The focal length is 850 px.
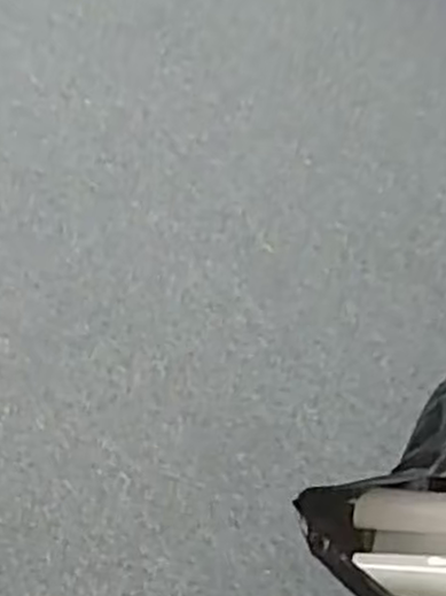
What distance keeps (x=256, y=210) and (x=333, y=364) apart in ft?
1.008

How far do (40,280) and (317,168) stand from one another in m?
0.474

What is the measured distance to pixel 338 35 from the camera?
1.621 meters

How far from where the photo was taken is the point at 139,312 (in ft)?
3.868

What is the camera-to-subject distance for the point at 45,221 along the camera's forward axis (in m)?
1.303

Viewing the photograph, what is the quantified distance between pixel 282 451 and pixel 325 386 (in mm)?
122

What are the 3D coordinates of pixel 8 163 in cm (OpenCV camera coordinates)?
(-34.4, -21.1, 139.8)

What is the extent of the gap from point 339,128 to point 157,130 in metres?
0.299

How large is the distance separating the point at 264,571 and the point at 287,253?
0.494m

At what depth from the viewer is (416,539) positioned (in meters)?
0.529

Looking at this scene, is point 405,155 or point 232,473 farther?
point 405,155

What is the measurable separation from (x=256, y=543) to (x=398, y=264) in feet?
1.569

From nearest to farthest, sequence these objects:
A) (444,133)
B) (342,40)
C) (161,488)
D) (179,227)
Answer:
(161,488) → (179,227) → (444,133) → (342,40)

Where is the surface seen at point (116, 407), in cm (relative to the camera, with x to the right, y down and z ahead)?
(-13.6, 13.9, 107.4)

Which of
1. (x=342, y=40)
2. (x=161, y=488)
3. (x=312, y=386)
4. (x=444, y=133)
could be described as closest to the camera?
(x=161, y=488)

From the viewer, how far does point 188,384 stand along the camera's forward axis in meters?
1.097

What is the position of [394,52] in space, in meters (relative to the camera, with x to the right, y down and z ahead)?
(0.297, -0.419, 1.577)

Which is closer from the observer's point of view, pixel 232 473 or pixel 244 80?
pixel 232 473

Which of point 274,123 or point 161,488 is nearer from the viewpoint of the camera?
point 161,488

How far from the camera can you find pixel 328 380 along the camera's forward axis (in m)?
1.103

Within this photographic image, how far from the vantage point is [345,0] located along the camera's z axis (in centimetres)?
169.7

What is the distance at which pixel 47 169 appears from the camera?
4.533 feet

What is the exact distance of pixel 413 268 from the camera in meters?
1.223
